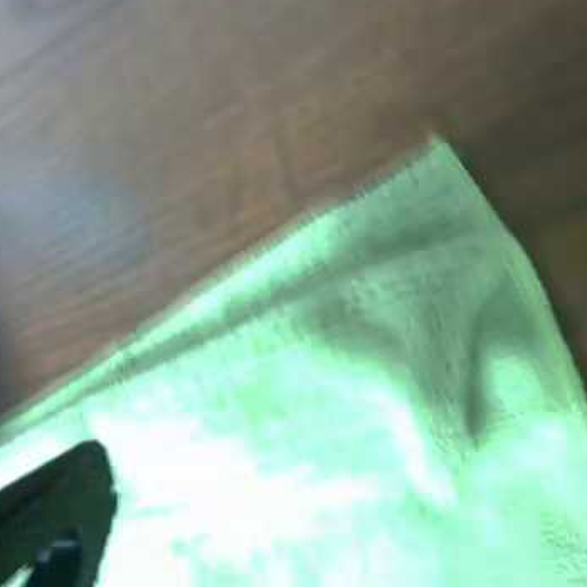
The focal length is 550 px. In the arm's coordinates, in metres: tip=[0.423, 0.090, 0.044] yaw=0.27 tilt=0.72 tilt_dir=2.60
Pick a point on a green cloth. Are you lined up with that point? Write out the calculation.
Green cloth: at (338, 417)
Where the gripper would land if lowered straight down: (451, 431)
Offset right in the image: about -0.033 m
Offset up in the image: about 0.000 m
Image right, in the arm's axes = (cos(yaw), sin(yaw)) = (cos(0.27), sin(0.27)) = (0.964, 0.267)
Image up, in the arm's axes = (-sin(yaw), cos(yaw)) = (-0.267, 0.964)
Move = offset right * image right + offset up * image up = -0.033 * (0.964, 0.267) + 0.000 * (-0.267, 0.964) = (-0.032, -0.009) m
Goal = tip + move = (0.423, 0.090) + (-0.032, -0.009) = (0.391, 0.081) m
Length of the move = sqrt((-0.032)^2 + (-0.009)^2) = 0.033 m
Lined up (within 0.02 m)? 0.033 >= 0.02, so no
